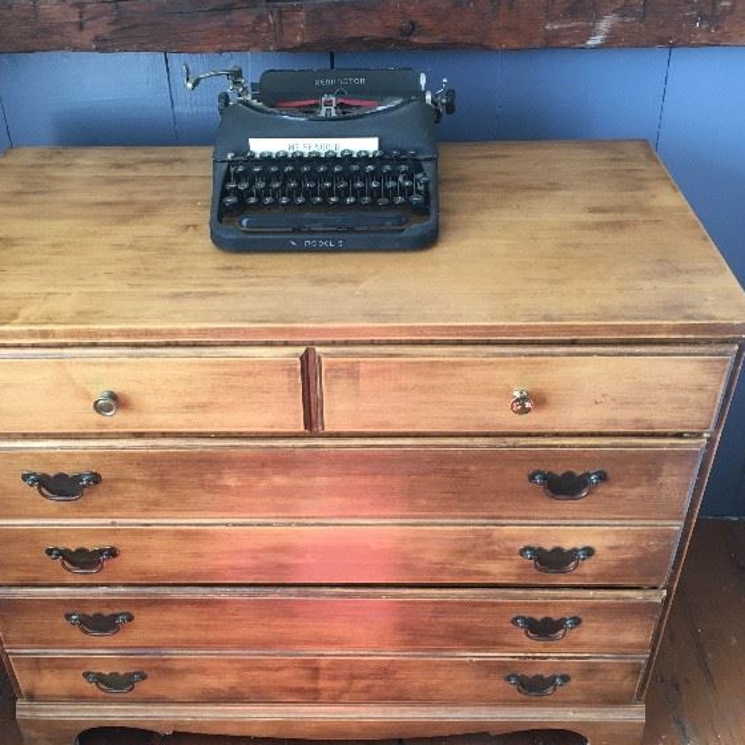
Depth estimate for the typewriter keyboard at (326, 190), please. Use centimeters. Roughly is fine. about 190 centimeters
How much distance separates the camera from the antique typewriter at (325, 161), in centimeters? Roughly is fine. about 192 centimeters
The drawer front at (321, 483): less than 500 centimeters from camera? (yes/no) yes
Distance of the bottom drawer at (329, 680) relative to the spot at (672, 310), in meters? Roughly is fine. about 0.77 meters
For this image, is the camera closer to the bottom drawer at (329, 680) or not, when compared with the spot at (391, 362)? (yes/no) no
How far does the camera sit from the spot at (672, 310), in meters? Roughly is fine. about 1.74 meters
